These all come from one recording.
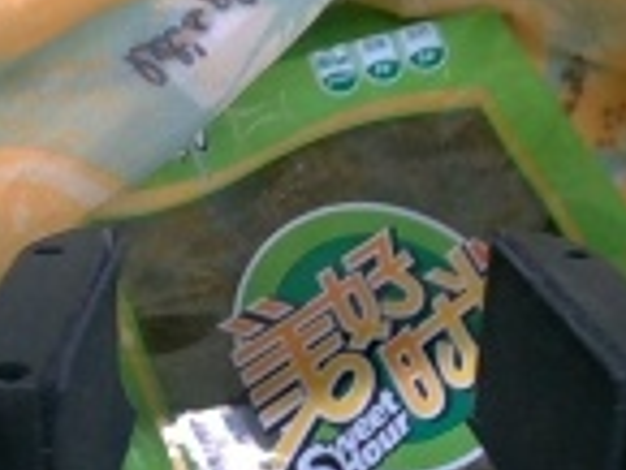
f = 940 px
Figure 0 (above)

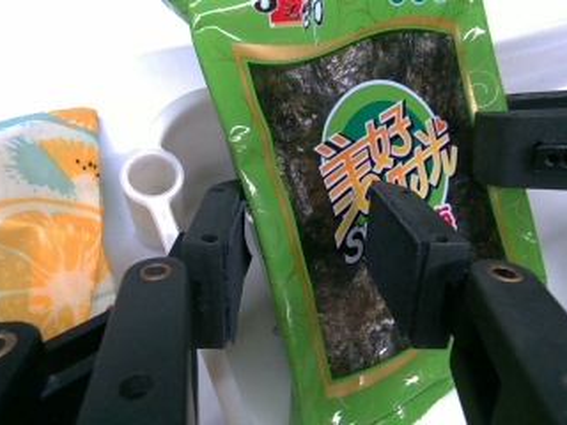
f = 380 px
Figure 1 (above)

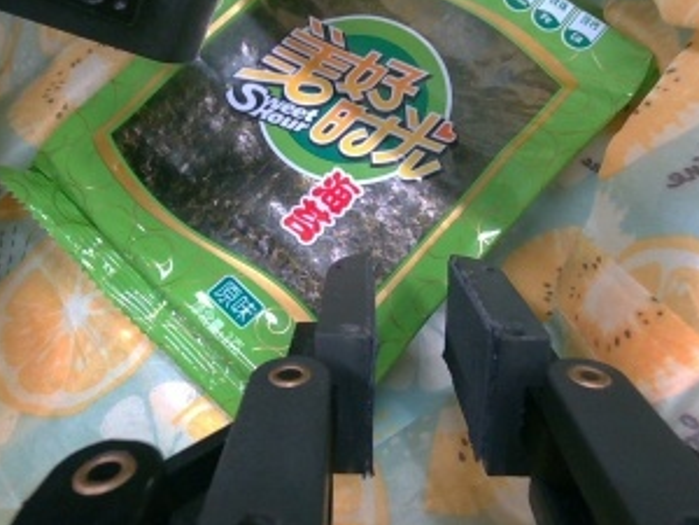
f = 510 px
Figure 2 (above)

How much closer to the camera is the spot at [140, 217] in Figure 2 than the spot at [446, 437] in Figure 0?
2.1cm
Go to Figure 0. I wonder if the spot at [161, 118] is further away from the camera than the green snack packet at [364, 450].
No
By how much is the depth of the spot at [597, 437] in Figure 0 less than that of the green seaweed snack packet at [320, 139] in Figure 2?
5.1cm
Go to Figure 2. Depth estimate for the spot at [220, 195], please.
Around 12.9cm
